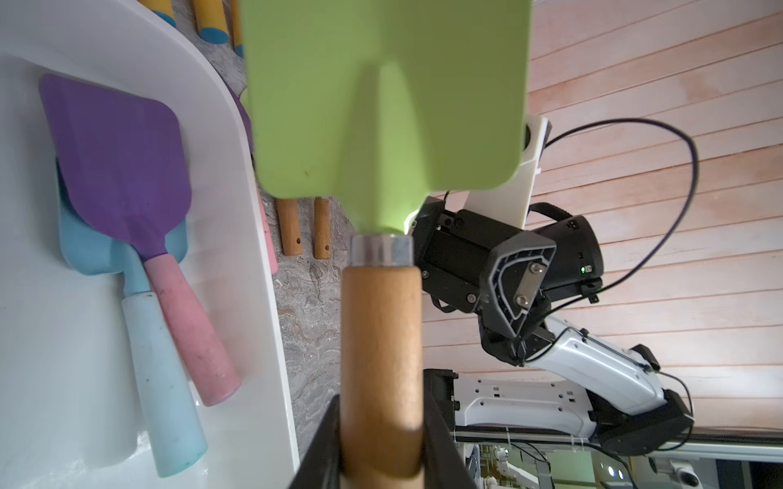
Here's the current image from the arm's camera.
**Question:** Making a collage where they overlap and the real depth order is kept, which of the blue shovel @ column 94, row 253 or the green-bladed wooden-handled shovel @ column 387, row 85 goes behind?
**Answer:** the blue shovel

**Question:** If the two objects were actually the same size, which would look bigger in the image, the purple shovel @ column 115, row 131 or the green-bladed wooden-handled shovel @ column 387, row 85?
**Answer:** the green-bladed wooden-handled shovel

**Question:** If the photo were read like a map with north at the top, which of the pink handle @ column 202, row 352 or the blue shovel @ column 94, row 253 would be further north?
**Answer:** the blue shovel

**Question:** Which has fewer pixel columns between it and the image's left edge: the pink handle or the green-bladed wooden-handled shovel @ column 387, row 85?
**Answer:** the pink handle

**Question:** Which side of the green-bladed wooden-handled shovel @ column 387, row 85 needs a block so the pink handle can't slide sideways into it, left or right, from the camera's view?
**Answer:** left

